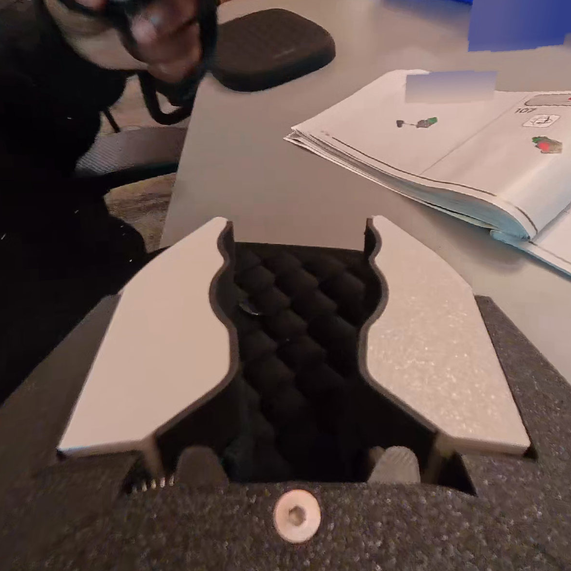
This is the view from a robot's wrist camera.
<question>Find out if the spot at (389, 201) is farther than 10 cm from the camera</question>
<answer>Yes.</answer>
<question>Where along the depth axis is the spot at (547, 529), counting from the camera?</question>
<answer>5 cm.</answer>
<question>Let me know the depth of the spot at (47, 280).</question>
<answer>22 cm.</answer>
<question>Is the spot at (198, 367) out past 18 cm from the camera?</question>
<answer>No.</answer>
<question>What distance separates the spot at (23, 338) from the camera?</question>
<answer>20 cm.</answer>
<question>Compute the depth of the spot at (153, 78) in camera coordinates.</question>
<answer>23 cm.</answer>
